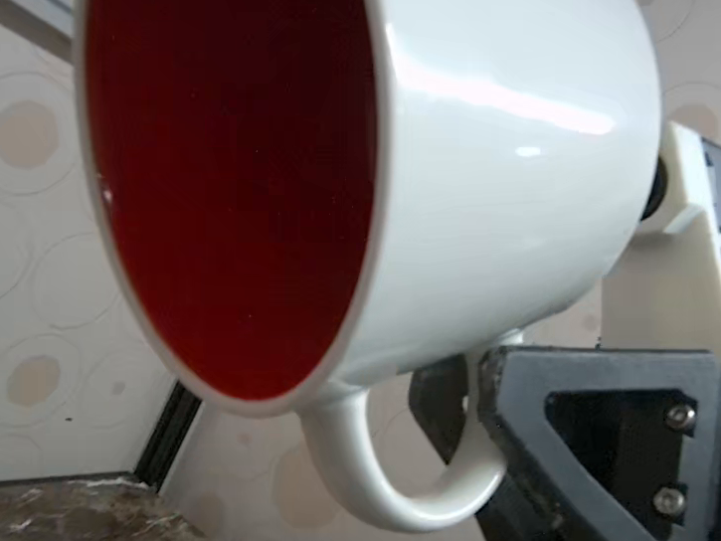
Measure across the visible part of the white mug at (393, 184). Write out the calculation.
Real span ≈ 10.2 cm
Opposite edges: (77, 16), (588, 288)
Apparent span = √((588 − 77)² + (288 − 16)²) = 579 px
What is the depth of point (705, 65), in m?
0.734
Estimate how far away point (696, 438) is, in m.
0.175
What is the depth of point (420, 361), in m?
0.116
